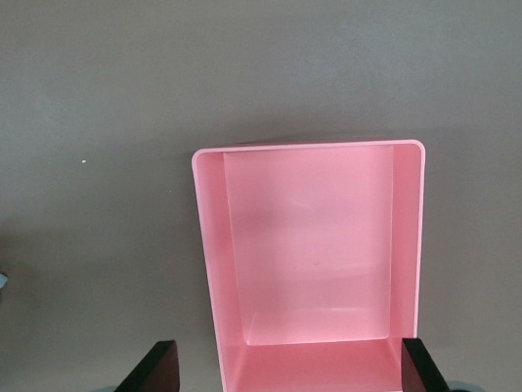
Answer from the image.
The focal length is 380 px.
The gap from the gripper tips to the pink bin at x=311, y=226 is around 14 inches.
